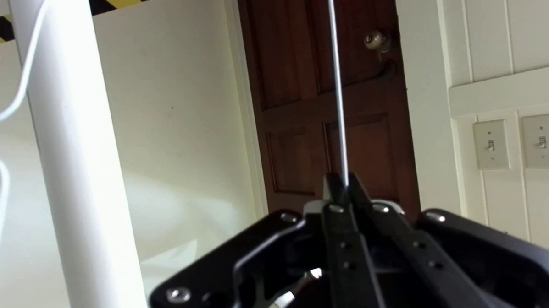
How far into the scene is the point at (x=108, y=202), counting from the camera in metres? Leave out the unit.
0.19
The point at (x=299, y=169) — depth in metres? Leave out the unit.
1.46
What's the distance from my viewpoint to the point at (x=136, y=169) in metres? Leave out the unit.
1.43
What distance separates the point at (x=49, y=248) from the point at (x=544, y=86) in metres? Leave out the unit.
1.56
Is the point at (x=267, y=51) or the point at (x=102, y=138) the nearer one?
point at (x=102, y=138)
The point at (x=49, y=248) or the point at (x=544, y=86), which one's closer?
point at (x=544, y=86)
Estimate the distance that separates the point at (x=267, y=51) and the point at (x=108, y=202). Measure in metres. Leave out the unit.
1.41
